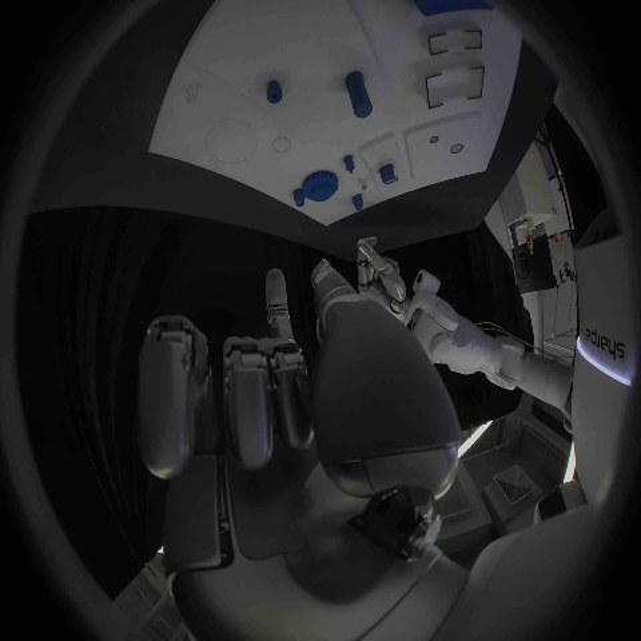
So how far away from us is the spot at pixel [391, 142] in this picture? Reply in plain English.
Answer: The camera's distance to the spot at pixel [391, 142] comes out to 18.7 cm.
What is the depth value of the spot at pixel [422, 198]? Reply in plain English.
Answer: In camera coordinates, the spot at pixel [422, 198] has a depth of 33.7 cm.
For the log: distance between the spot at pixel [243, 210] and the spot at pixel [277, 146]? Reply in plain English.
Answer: From the spot at pixel [243, 210] to the spot at pixel [277, 146] it is 15.0 cm.
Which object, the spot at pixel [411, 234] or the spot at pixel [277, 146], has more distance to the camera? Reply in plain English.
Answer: Comparing the spot at pixel [411, 234] with the spot at pixel [277, 146], the object at greater depth is the spot at pixel [411, 234].
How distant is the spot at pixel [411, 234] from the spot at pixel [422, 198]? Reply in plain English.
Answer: Measured in 3D, the distance from the spot at pixel [422, 198] to the spot at pixel [411, 234] is 25.2 cm.
